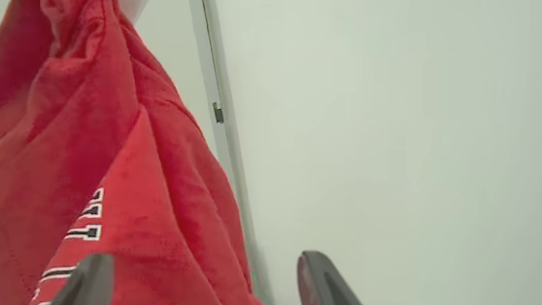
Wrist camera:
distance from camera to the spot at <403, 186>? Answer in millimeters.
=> 702 millimeters
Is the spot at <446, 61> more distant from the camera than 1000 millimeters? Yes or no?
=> no
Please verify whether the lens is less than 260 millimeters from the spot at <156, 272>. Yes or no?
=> yes
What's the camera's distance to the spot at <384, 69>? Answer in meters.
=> 0.684 meters
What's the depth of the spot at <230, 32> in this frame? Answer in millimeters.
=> 865 millimeters
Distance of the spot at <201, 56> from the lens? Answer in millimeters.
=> 874 millimeters
